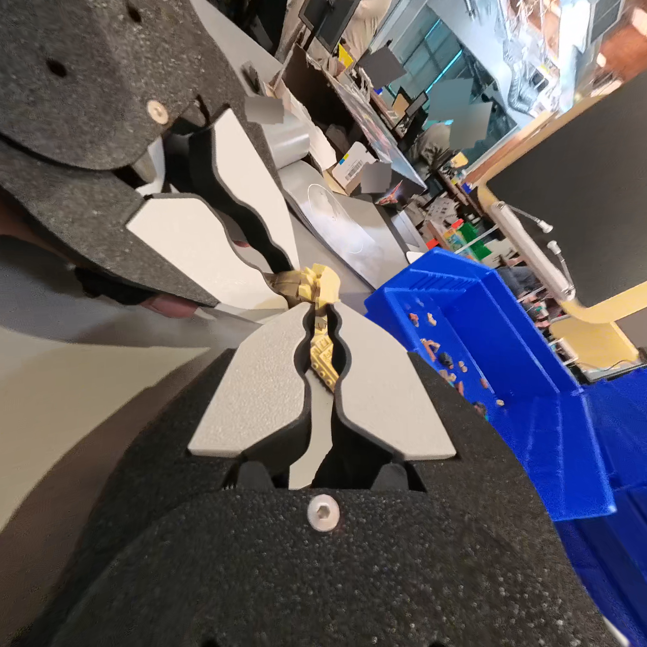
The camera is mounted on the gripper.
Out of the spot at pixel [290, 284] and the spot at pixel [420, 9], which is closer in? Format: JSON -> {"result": "spot at pixel [290, 284]"}
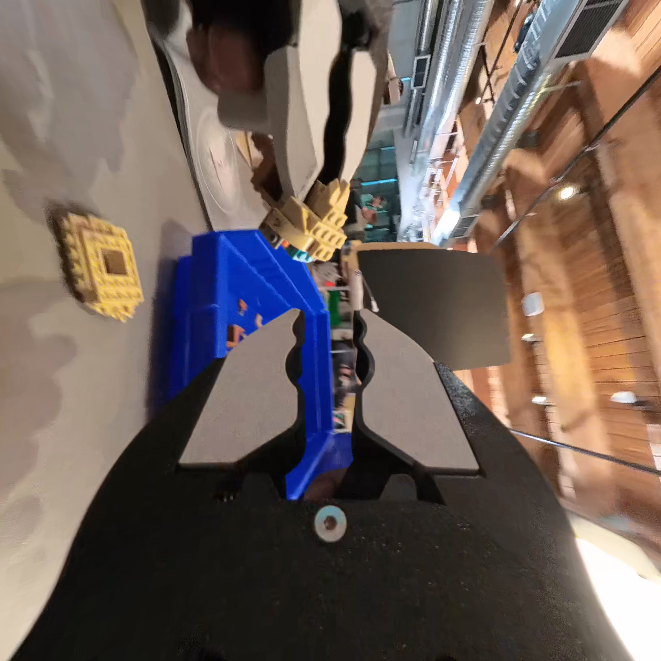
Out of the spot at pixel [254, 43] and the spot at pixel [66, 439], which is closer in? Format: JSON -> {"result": "spot at pixel [254, 43]"}
